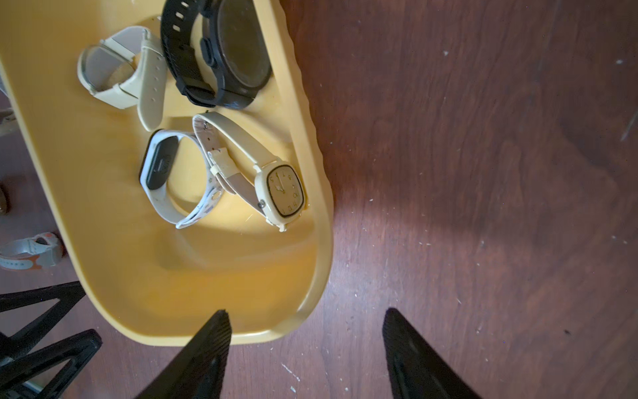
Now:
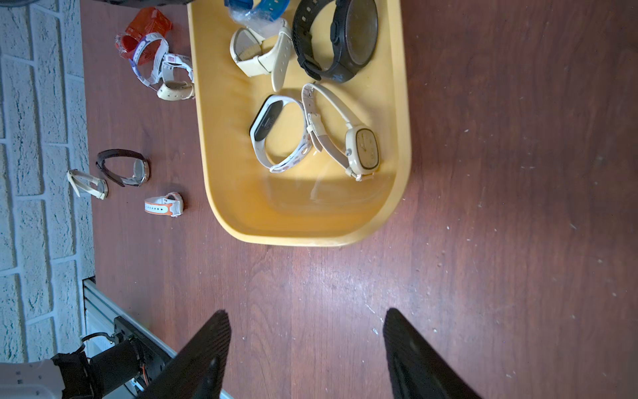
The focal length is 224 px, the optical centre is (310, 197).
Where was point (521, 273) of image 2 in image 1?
hidden
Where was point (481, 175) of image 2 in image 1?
[384, 247]
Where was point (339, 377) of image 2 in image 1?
out of view
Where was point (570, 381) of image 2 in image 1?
out of view
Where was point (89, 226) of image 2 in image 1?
out of view
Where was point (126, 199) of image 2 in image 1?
out of view
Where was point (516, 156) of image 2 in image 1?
[415, 232]
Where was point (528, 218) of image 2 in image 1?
[424, 291]
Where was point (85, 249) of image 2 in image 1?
out of view
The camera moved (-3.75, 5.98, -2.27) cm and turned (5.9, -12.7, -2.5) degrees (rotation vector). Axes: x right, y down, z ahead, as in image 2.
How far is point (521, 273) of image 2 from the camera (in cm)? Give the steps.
In image 1: hidden, so can't triangulate
Depth by eye ~ 14.1 cm
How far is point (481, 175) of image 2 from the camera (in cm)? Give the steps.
In image 1: (384, 247)
Lens distortion: small
Without the rotation = (384, 247) rotated by (-5.9, 12.7, 2.5) degrees = (445, 284)
Parallax in y = 284 - 175 = 109 px
Pixels from centre = 284 - 197 = 87 px
Depth = (focal length * move down - pixels from centre * move ahead) / parallax = (224 * 5.98 - 87 * (-2.27)) / 109 = (1339.52 - (-197.49)) / 109 = 1537.01 / 109 = 14.1 cm
